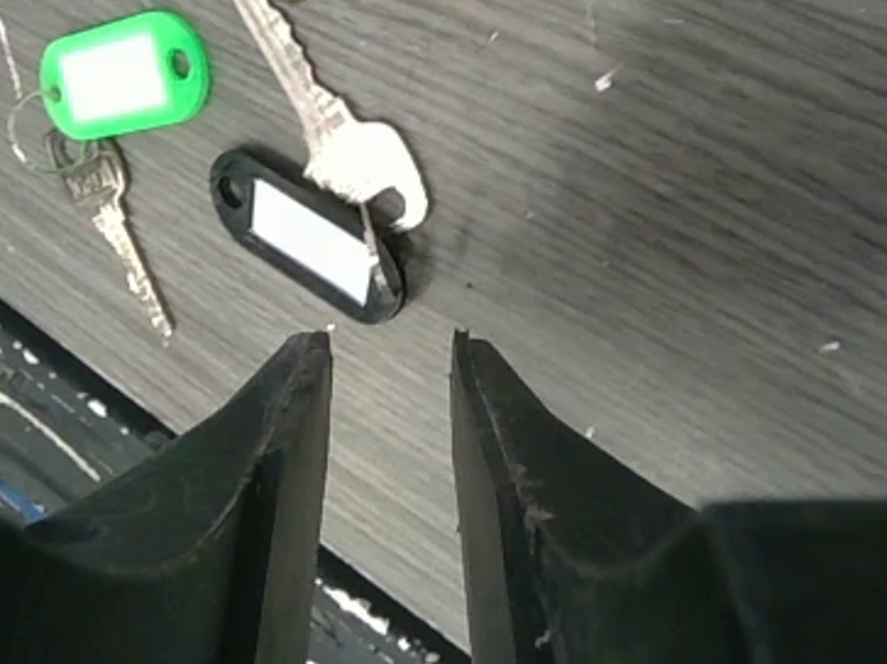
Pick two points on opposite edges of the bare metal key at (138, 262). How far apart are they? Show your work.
Real size ≈ 4.4 cm
Opposite edges: (83, 152), (173, 331)
Size in the image = √((173 − 83)² + (331 − 152)²) = 200 px
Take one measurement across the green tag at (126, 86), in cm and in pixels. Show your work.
Real size ≈ 2.1 cm
Opposite edges: (113, 22), (135, 129)
Size in the image = √((135 − 113)² + (129 − 22)²) = 109 px
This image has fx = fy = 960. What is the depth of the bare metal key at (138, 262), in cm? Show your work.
Depth = focal length × real size / size in the image = 960 × 4.4 / 200 = 21.1 cm
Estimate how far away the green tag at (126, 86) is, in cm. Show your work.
Depth = focal length × real size / size in the image = 960 × 2.1 / 109 = 18.5 cm
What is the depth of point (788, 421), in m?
0.14
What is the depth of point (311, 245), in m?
0.18
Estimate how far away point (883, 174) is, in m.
0.12
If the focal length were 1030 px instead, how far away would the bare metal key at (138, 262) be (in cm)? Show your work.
Depth = focal length × real size / size in the image = 1030 × 4.4 / 200 = 22.7 cm
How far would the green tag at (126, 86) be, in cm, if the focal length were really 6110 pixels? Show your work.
Depth = focal length × real size / size in the image = 6110 × 2.1 / 109 = 117.7 cm
